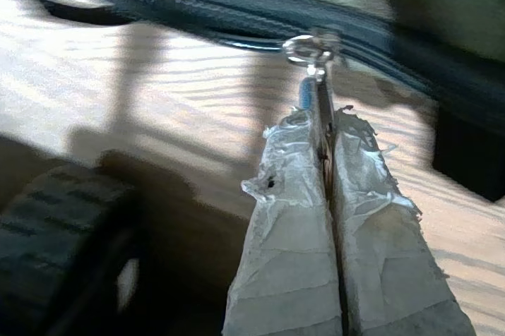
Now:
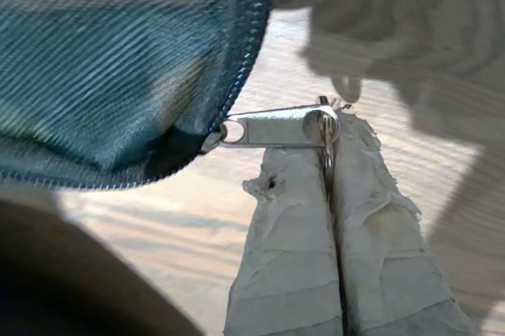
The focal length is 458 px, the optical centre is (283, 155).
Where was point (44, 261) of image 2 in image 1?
[225, 273]
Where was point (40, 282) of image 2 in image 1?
[213, 293]
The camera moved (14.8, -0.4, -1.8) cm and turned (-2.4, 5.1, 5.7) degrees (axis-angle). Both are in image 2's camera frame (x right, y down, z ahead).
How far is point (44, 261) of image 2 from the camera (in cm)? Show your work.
In image 1: (225, 273)
Lens distortion: small
Without the rotation = (225, 273) rotated by (2.4, -5.1, -5.7) degrees = (195, 261)
Disparity in x = 195 - 44 = 151 px
Pixels from centre = 195 - 283 = -88 px
Depth = (focal length · move right - pixels from centre · move ahead) / disparity = (458 · 14.8 - (-88) · (-1.8)) / 151 = (6778.4 - 158.4) / 151 = 6620 / 151 = 43.8 cm
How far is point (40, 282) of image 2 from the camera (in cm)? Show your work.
In image 1: (213, 293)
Lens distortion: small
Without the rotation = (213, 293) rotated by (2.4, -5.1, -5.7) degrees = (185, 283)
Disparity in x = 185 - 40 = 145 px
Pixels from centre = 185 - 283 = -98 px
Depth = (focal length · move right - pixels from centre · move ahead) / disparity = (458 · 14.8 - (-98) · (-1.8)) / 145 = (6778.4 - 176.4) / 145 = 6602 / 145 = 45.5 cm
